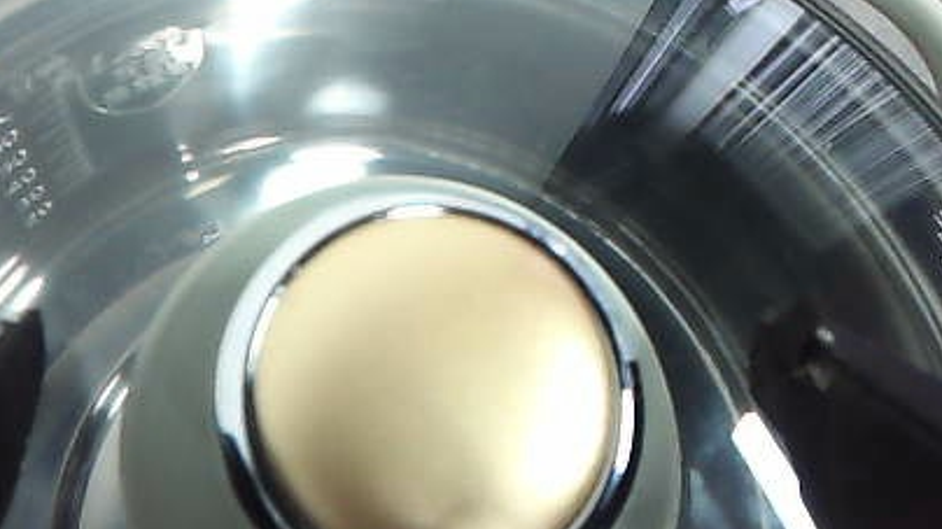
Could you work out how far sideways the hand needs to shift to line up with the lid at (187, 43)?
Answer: Close to 0.04 m left.
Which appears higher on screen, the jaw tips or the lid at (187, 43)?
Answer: In the frame, the lid at (187, 43) appears higher than the jaw tips.
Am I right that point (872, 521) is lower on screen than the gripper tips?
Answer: Yes.
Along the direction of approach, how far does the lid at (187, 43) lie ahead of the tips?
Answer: 0.09 m from the fingertips.
